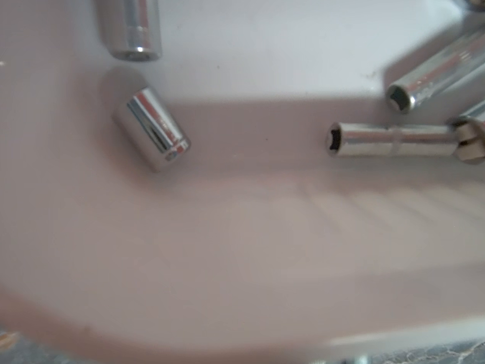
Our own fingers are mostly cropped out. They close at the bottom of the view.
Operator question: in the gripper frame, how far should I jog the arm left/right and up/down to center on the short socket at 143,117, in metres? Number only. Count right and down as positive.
-0.025, -0.075
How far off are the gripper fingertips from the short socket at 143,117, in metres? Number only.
0.081
